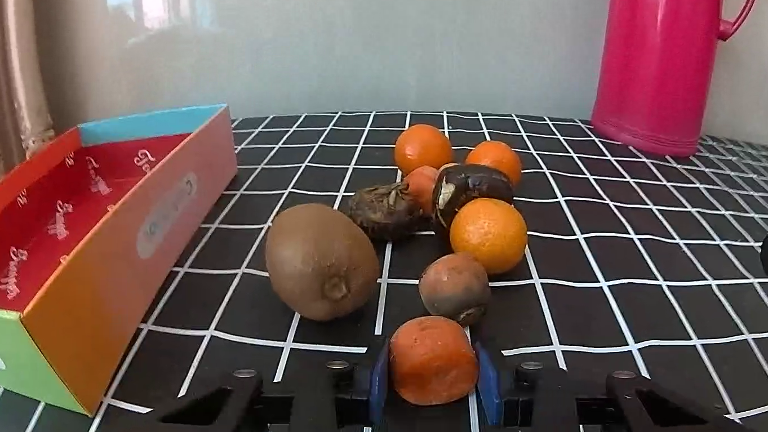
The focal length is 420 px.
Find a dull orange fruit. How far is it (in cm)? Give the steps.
Location: (489, 229)
Edges: (458, 212), (524, 255)
Span in pixels = √((524 - 458)² + (255 - 212)²) = 79 px
Real span ≈ 4.0 cm
Depth = focal length × real span / span in pixels = 420 × 4.0 / 79 = 21.3 cm
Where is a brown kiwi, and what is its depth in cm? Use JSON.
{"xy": [323, 267], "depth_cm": 16.3}
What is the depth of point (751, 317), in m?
0.192
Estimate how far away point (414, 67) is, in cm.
46.8
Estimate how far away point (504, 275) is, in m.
0.219
